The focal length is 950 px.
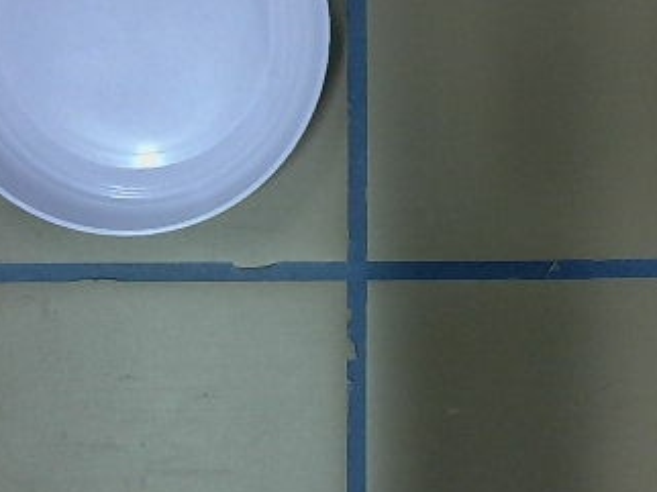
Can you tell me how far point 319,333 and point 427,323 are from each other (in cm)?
5.7

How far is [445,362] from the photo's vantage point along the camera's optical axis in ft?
1.646

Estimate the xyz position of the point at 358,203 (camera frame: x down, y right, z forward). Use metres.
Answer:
(-0.022, 0.015, 0.493)

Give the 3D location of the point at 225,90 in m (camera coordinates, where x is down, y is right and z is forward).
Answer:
(-0.079, -0.053, 0.483)

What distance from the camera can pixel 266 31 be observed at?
18.81 inches

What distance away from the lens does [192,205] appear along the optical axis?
0.477m

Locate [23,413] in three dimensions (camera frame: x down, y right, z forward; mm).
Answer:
(87, -160, 515)

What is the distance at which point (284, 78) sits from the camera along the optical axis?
1.562 ft

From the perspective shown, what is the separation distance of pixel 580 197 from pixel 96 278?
0.841 ft

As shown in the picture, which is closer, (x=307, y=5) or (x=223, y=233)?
(x=307, y=5)

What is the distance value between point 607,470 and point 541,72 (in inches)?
8.43

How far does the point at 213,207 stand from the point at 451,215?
123mm

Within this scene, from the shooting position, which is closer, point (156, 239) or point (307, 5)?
point (307, 5)

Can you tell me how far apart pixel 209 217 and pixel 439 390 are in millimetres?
152

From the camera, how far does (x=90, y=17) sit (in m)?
0.482

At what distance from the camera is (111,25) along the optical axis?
19.00 inches

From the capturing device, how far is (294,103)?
1.549 ft

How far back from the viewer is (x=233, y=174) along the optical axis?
478mm

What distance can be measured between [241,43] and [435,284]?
0.525 feet

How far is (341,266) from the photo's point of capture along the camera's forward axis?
498 millimetres
